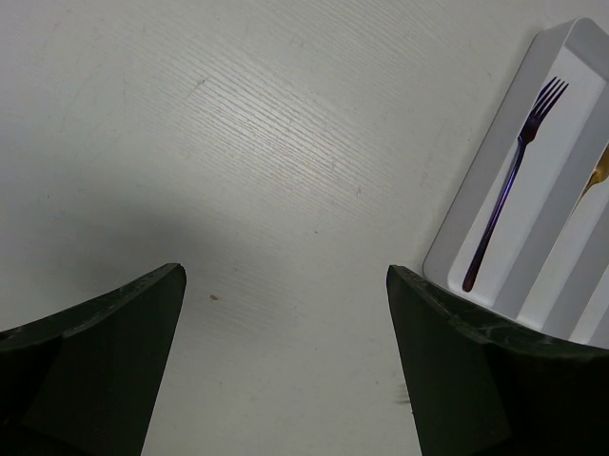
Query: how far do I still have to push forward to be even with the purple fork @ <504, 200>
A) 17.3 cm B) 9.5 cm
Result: A
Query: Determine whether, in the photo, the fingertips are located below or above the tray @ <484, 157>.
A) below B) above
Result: A
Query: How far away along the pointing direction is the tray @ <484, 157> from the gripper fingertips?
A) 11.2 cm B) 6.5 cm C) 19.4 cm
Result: C
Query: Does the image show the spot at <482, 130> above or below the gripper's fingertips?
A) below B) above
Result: B
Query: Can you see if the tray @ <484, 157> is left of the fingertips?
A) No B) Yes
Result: A
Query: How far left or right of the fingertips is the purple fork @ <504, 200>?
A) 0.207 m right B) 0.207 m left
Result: A
